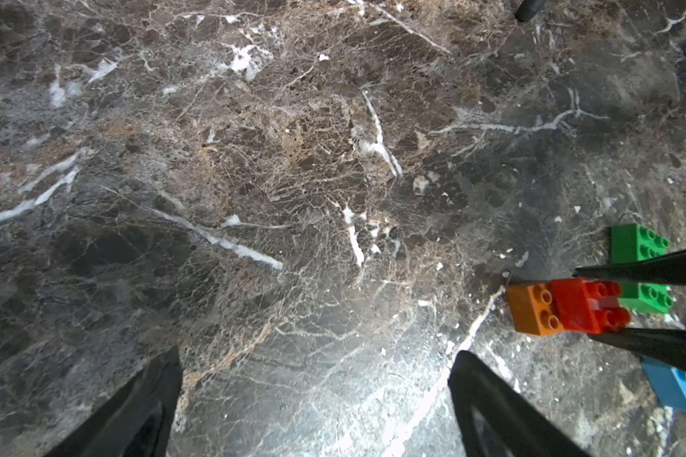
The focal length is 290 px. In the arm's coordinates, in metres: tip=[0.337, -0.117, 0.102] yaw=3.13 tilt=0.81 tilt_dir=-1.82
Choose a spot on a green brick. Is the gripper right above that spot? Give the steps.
Green brick: pixel (637, 243)
Where the gripper would land: (274, 334)
Gap right in the picture ≈ 0.305 m
Gap up in the picture ≈ 0.062 m
Picture right, in the arm's axes = (cos(yaw), sin(yaw)) = (cos(3.13), sin(3.13)) = (-1.000, 0.012)
Picture up, in the arm's axes = (-sin(yaw), cos(yaw)) = (-0.012, -1.000)
Move = gap right × picture right + gap up × picture up = 0.305 × (-1.000, 0.012) + 0.062 × (-0.012, -1.000) = (-0.306, -0.058) m
New position = tip + move = (0.337, -0.117) + (-0.306, -0.058) = (0.031, -0.175) m
Length of the move = √((-0.306)² + (-0.058)²) = 0.311 m
Lined up (within 0.02 m)? 0.311 ≥ 0.02, so no
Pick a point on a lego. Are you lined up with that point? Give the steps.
Lego: pixel (533, 308)
Where the gripper would land: (274, 334)
Gap right in the picture ≈ 0.179 m
Gap up in the picture ≈ 0.013 m
Picture right, in the arm's axes = (cos(yaw), sin(yaw)) = (cos(3.13), sin(3.13)) = (-1.000, 0.012)
Picture up, in the arm's axes = (-sin(yaw), cos(yaw)) = (-0.012, -1.000)
Move = gap right × picture right + gap up × picture up = 0.179 × (-1.000, 0.012) + 0.013 × (-0.012, -1.000) = (-0.179, -0.011) m
New position = tip + move = (0.337, -0.117) + (-0.179, -0.011) = (0.158, -0.128) m
Length of the move = √((-0.179)² + (-0.011)²) = 0.179 m
Lined up (within 0.02 m)? 0.179 ≥ 0.02, so no
